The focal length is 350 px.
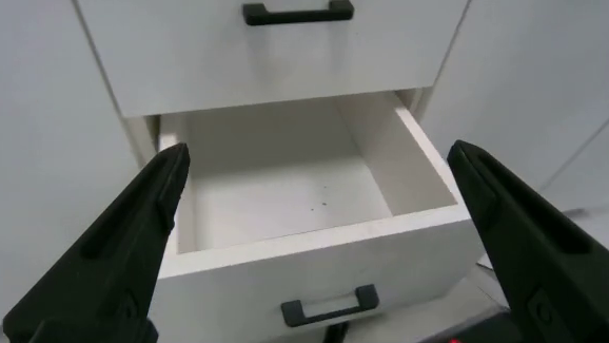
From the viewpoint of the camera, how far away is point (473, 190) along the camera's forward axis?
0.117 m

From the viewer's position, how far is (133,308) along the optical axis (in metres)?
0.083

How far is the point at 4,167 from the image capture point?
36.6 cm

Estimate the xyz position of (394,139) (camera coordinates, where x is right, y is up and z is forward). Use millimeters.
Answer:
(127, 44, 492)

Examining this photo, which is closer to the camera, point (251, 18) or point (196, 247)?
point (251, 18)

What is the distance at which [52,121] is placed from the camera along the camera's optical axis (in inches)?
13.48

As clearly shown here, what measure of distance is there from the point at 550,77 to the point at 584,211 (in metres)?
0.704

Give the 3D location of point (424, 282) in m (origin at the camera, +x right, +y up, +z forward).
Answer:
(0.147, -0.136, 0.426)

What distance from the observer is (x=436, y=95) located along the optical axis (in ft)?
1.545

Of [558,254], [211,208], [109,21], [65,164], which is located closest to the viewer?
[558,254]

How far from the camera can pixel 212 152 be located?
22.50 inches

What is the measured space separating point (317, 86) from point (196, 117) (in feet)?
0.992

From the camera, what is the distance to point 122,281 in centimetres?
7.8

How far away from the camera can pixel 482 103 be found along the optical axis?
1.681 ft

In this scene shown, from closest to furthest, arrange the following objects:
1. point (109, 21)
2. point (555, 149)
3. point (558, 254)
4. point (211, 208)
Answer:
point (558, 254) < point (109, 21) < point (211, 208) < point (555, 149)

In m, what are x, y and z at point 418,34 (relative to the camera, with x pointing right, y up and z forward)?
(0.128, 0.153, 0.391)

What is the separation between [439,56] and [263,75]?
0.712 ft

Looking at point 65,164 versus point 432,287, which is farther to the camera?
point 432,287

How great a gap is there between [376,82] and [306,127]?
22.5cm

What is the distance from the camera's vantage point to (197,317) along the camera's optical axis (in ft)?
1.076

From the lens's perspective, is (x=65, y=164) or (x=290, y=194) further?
(x=290, y=194)

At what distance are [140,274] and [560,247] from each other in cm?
10.9

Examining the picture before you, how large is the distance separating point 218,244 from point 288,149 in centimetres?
20.7
